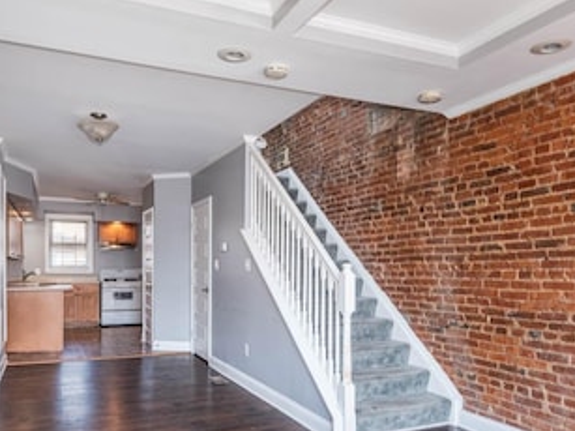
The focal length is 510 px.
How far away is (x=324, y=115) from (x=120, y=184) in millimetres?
3707

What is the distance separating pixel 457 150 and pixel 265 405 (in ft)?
8.48

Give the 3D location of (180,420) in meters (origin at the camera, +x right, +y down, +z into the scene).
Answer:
(-0.83, 1.61, 3.83)

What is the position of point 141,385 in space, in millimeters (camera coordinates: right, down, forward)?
(-1464, 1707, 4946)

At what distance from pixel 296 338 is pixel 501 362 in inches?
58.0

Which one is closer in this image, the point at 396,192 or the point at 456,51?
the point at 456,51

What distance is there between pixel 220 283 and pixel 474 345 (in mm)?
3013

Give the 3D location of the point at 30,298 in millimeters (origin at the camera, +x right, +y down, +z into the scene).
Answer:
(-3467, 1146, 6791)

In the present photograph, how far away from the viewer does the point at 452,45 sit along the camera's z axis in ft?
10.4

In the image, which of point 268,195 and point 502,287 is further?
point 268,195

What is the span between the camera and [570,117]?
3.12 m

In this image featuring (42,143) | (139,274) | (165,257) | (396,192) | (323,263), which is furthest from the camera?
(139,274)

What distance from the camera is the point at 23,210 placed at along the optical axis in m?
8.32

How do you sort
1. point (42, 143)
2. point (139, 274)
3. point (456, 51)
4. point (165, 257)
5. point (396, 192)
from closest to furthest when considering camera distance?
1. point (456, 51)
2. point (396, 192)
3. point (42, 143)
4. point (165, 257)
5. point (139, 274)

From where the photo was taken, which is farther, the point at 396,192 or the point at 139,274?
the point at 139,274

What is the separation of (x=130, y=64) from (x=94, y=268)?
7.80 metres

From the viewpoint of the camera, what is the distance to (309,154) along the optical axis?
19.7 feet

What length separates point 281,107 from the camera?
14.2ft

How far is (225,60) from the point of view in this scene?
10.1 feet

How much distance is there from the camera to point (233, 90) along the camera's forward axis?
3.92 meters

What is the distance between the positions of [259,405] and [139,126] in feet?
8.93

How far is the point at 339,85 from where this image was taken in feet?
11.4

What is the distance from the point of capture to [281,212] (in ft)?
14.4
